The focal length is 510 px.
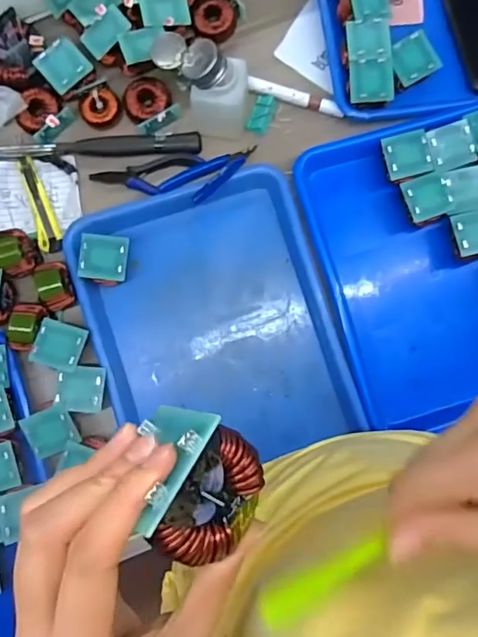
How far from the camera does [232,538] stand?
18.9 cm

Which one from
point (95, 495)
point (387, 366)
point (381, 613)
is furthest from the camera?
point (387, 366)

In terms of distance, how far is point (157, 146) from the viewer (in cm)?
56.6

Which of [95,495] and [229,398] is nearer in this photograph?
[95,495]

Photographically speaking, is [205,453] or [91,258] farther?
[91,258]

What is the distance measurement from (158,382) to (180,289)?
0.348 ft

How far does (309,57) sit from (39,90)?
0.303 meters

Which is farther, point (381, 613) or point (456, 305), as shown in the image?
point (456, 305)

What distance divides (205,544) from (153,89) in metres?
0.509

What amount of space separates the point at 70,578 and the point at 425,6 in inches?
26.61

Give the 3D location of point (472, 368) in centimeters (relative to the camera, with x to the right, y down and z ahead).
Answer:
(26.6, 5.7, 56.8)

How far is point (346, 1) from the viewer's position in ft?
1.834

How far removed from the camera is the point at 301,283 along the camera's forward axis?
1.835ft

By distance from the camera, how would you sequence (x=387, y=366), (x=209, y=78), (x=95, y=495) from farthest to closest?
(x=387, y=366) → (x=209, y=78) → (x=95, y=495)

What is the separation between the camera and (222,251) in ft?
1.905

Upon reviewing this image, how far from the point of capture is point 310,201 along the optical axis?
1.818 feet

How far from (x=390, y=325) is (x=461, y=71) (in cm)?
30.4

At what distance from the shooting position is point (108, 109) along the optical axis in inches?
22.36

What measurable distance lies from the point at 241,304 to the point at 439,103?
0.314 metres

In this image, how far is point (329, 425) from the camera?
0.554 meters

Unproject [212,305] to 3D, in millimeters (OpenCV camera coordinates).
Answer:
(-29, -15, 578)

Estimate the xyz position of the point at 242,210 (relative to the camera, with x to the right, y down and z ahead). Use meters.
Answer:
(0.005, -0.122, 0.575)

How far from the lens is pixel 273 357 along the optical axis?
0.563 metres
